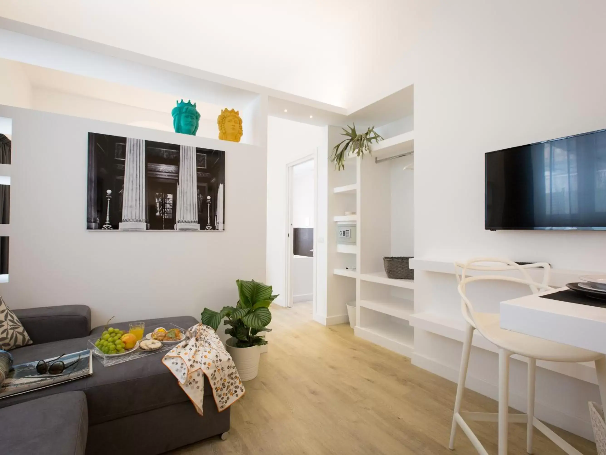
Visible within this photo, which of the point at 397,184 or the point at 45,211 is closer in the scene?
the point at 45,211

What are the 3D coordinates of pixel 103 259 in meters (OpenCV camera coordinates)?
(-1.56, 0.25, 2.38)

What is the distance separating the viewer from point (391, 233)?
3687mm

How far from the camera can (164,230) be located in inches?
103

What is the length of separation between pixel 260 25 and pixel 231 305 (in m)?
3.23

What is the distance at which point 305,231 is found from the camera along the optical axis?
18.9ft

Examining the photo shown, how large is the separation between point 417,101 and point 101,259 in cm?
300

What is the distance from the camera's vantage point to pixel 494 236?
228 cm

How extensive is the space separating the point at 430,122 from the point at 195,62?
3.49 meters

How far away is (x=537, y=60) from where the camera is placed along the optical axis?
6.75 feet

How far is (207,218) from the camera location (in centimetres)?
280

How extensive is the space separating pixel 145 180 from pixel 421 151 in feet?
7.87

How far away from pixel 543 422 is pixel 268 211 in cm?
417

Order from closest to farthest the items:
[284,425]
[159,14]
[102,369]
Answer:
[102,369] → [284,425] → [159,14]

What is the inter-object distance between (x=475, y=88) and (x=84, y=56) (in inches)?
119

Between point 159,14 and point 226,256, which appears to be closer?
point 226,256

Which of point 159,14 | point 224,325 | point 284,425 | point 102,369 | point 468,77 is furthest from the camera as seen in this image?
point 159,14

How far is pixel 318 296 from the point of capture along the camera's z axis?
4.08 m

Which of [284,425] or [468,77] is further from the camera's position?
[468,77]

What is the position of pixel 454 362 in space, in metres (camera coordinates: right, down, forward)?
(1.20, 1.06, 2.49)

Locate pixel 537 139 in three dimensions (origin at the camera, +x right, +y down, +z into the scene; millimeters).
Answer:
(1514, -573, 2059)

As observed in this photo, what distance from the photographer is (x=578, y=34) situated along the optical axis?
1.89 meters

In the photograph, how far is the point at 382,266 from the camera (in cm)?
364
